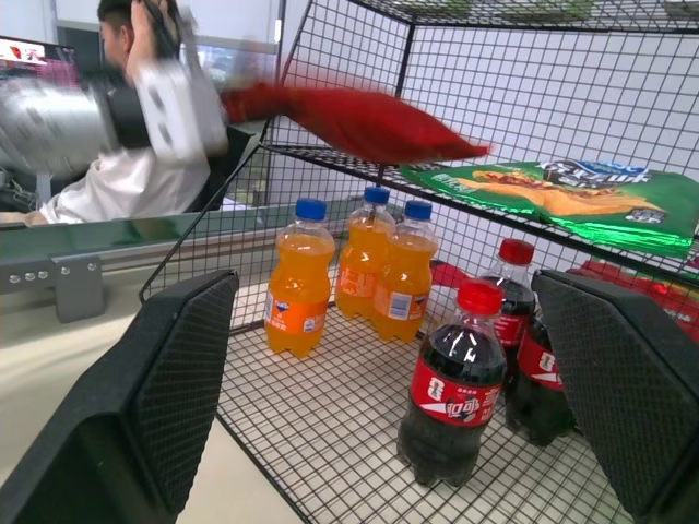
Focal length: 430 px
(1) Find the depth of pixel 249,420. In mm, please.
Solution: Approximately 365 mm
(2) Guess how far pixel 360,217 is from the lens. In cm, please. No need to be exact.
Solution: Approximately 52 cm
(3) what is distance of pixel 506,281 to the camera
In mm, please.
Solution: Approximately 428 mm
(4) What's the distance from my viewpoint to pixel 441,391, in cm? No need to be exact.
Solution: Approximately 32 cm
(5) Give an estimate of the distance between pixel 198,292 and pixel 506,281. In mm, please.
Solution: Approximately 395 mm
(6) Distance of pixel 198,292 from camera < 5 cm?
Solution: No
